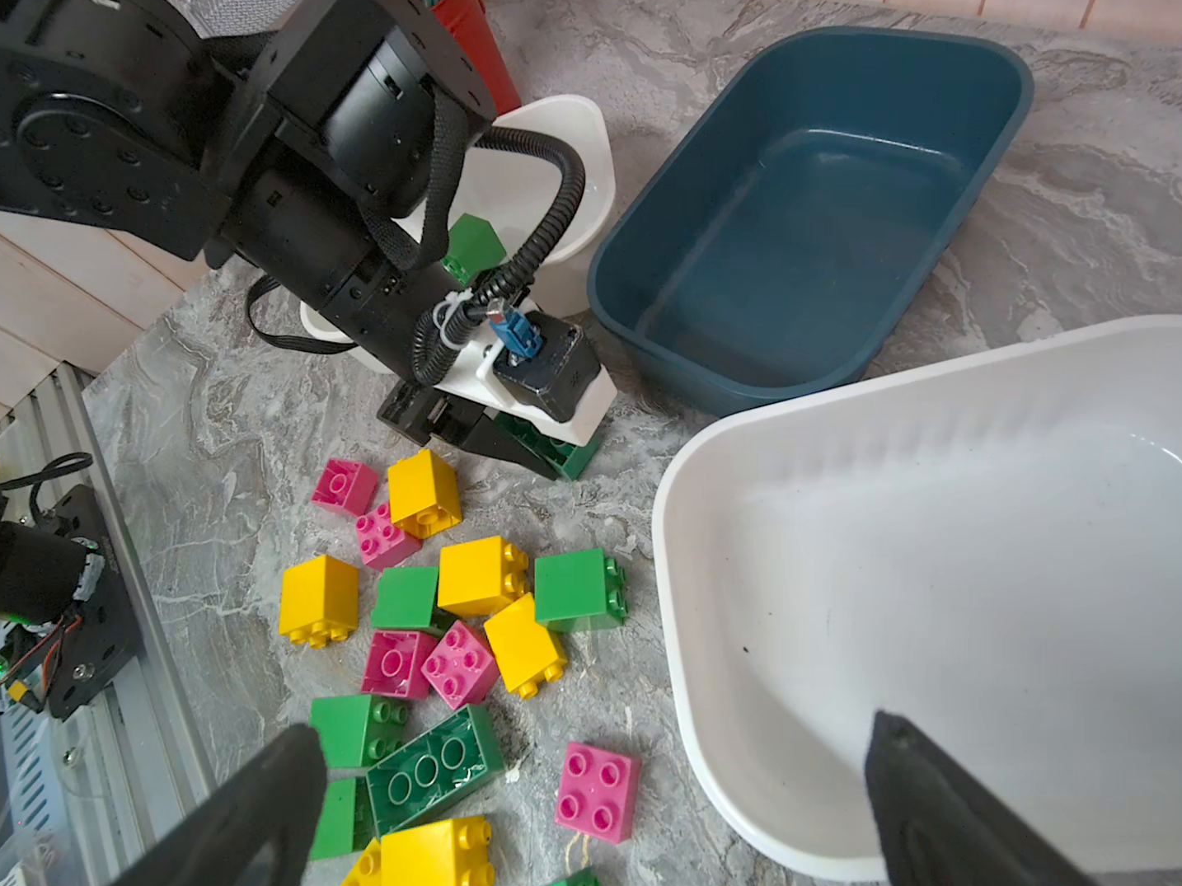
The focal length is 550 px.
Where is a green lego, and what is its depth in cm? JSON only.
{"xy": [452, 757], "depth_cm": 27.8}
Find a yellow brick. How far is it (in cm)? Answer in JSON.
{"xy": [435, 856], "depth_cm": 24.7}
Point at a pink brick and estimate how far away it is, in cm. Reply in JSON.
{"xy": [594, 812], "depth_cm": 24.2}
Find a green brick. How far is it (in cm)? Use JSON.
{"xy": [578, 588], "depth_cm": 28.0}
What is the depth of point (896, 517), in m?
0.273
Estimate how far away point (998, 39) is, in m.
0.388
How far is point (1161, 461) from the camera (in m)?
0.245
